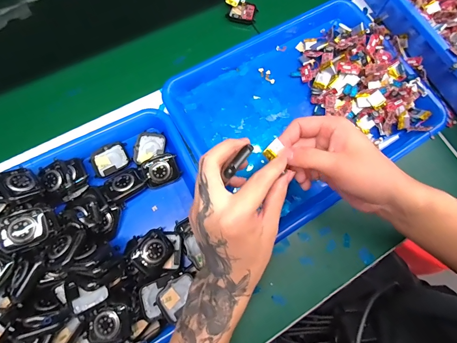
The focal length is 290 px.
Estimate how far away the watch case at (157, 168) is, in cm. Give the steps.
Opposite edges: (145, 178), (177, 163)
Physical size ≈ 4.4 cm
Size in pixels = √((177 − 145)² + (178 − 163)²) = 35 px
Depth = focal length × physical size ÷ size in pixels = 290 × 4.4 ÷ 35 = 36.5 cm
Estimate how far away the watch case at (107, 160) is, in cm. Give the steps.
Opposite edges: (93, 167), (126, 152)
Physical size ≈ 4.6 cm
Size in pixels = √((126 − 93)² + (167 − 152)²) = 36 px
Depth = focal length × physical size ÷ size in pixels = 290 × 4.6 ÷ 36 = 37.1 cm
